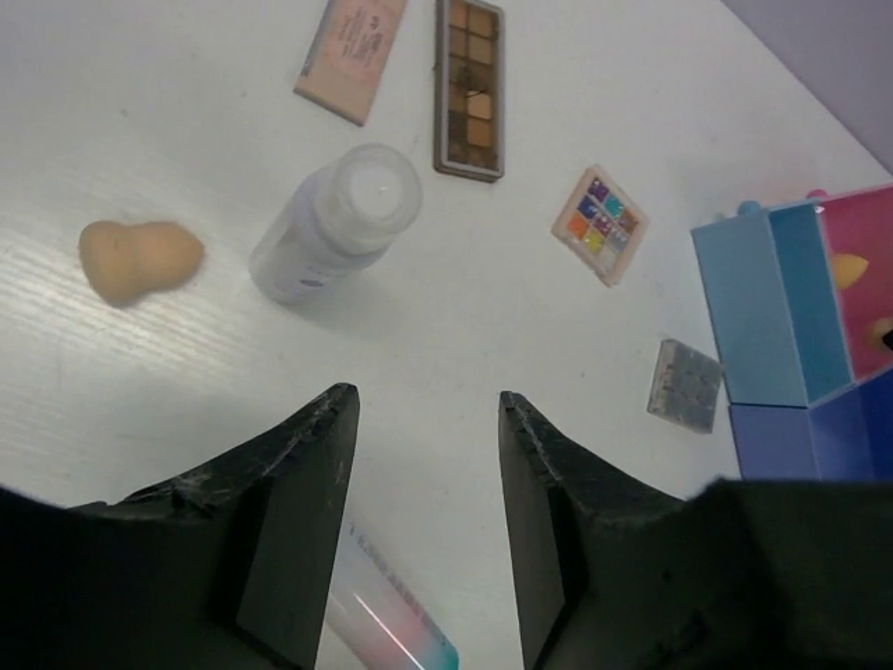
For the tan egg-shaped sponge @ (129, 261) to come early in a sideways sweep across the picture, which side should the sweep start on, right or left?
left
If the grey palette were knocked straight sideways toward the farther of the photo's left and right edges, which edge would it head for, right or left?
left
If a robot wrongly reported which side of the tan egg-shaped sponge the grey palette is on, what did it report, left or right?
left
